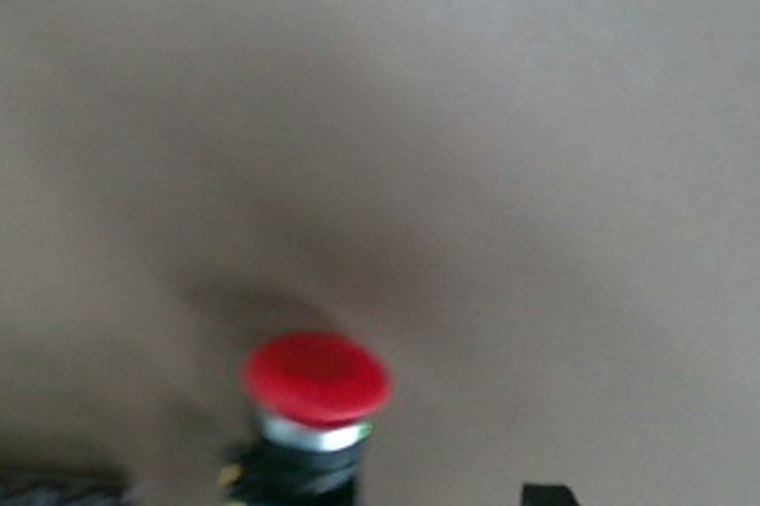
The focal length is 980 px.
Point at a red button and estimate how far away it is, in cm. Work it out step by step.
Position in the image: (305, 469)
Endpoints: (223, 470), (359, 493)
Span in pixels = √((359 − 223)² + (493 − 470)²) = 138 px
Real span ≈ 3.9 cm
Depth = focal length × real span / span in pixels = 980 × 3.9 / 138 = 27.7 cm
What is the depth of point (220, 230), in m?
0.273
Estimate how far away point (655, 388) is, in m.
0.279
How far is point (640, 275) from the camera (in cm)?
27.2
